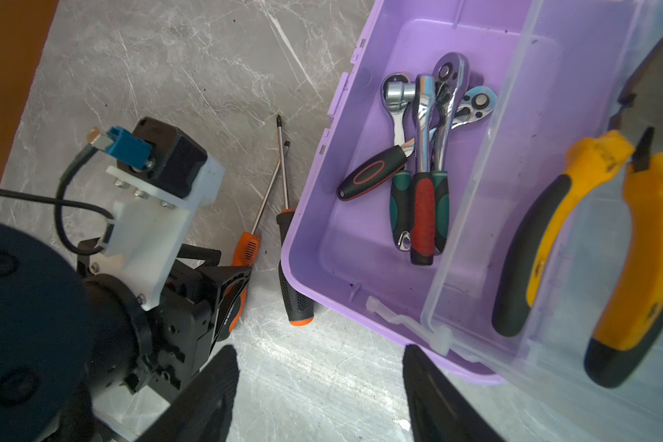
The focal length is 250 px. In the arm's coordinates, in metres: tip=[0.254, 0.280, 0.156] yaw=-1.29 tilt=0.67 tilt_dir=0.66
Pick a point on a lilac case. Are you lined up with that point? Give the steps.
Lilac case: pixel (307, 215)
Spot straight below the gripper: (348, 314)
Gap right in the image ≈ -0.032 m
Gap up in the image ≈ 0.063 m
Image right, in the arm's axes = (cos(yaw), sin(yaw)) = (cos(-1.29), sin(-1.29)) = (0.277, -0.961)
Image up, in the arm's axes = (-sin(yaw), cos(yaw)) = (0.961, 0.277)
Move = gap right · image right + gap up · image up = -0.032 · (0.277, -0.961) + 0.063 · (0.961, 0.277) = (0.052, 0.048) m
New position = tip + move = (0.254, 0.280) + (0.052, 0.048) = (0.306, 0.328) m
Distance to move = √(0.052² + 0.048²) = 0.071 m
Lined up (within 0.02 m)? 0.071 ≥ 0.02, so no
